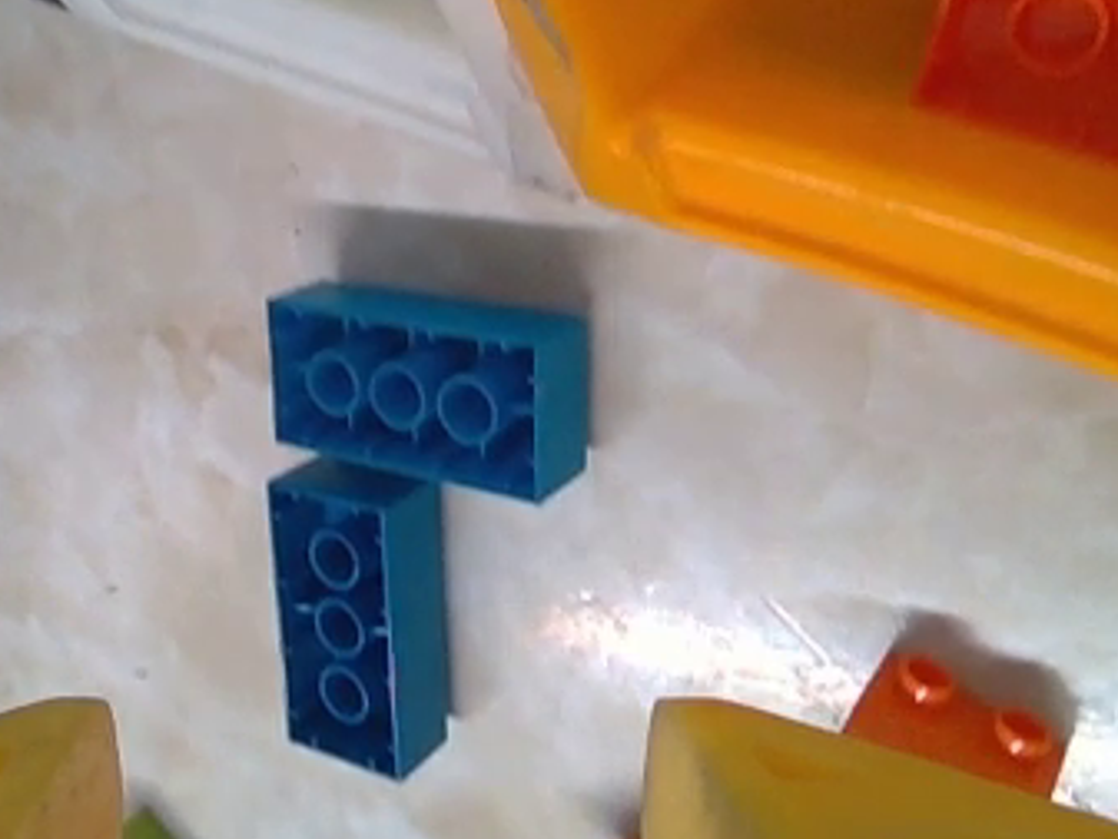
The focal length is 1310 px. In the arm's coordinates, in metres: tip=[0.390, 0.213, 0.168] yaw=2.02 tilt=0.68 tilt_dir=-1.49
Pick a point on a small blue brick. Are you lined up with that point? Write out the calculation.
Small blue brick: pixel (446, 389)
Spot straight below the gripper: (948, 316)
Gap right in the image ≈ -0.084 m
Gap up in the image ≈ -0.022 m
Image right, in the arm's axes = (cos(yaw), sin(yaw)) = (cos(2.02), sin(2.02)) = (-0.434, 0.901)
Image up, in the arm's axes = (-sin(yaw), cos(yaw)) = (-0.901, -0.434)
Move = gap right · image right + gap up · image up = -0.084 · (-0.434, 0.901) + (-0.022) · (-0.901, -0.434) = (0.056, -0.066) m
New position = tip + move = (0.390, 0.213) + (0.056, -0.066) = (0.446, 0.147) m
Distance to move = √(0.056² + (-0.066)²) = 0.087 m
Lined up (within 0.02 m)? 0.087 ≥ 0.02, so no
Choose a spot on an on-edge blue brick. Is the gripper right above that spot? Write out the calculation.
On-edge blue brick: pixel (356, 535)
Spot straight below the gripper: (948, 316)
Gap right in the image ≈ -0.108 m
Gap up in the image ≈ -0.059 m
Image right, in the arm's axes = (cos(yaw), sin(yaw)) = (cos(2.02), sin(2.02)) = (-0.434, 0.901)
Image up, in the arm's axes = (-sin(yaw), cos(yaw)) = (-0.901, -0.434)
Move = gap right · image right + gap up · image up = -0.108 · (-0.434, 0.901) + (-0.059) · (-0.901, -0.434) = (0.100, -0.072) m
New position = tip + move = (0.390, 0.213) + (0.100, -0.072) = (0.490, 0.141) m
Distance to move = √(0.100² + (-0.072)²) = 0.123 m
Lined up (within 0.02 m)? 0.123 ≥ 0.02, so no
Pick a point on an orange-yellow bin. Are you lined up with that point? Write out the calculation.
Orange-yellow bin: pixel (718, 31)
Spot straight below the gripper: (948, 316)
Gap right in the image ≈ -0.030 m
Gap up in the image ≈ 0.047 m
Image right, in the arm's axes = (cos(yaw), sin(yaw)) = (cos(2.02), sin(2.02)) = (-0.434, 0.901)
Image up, in the arm's axes = (-sin(yaw), cos(yaw)) = (-0.901, -0.434)
Move = gap right · image right + gap up · image up = -0.030 · (-0.434, 0.901) + 0.047 · (-0.901, -0.434) = (-0.029, -0.047) m
New position = tip + move = (0.390, 0.213) + (-0.029, -0.047) = (0.361, 0.166) m
Distance to move = √((-0.029)² + (-0.047)²) = 0.055 m
Lined up (within 0.02 m)? 0.055 ≥ 0.02, so no
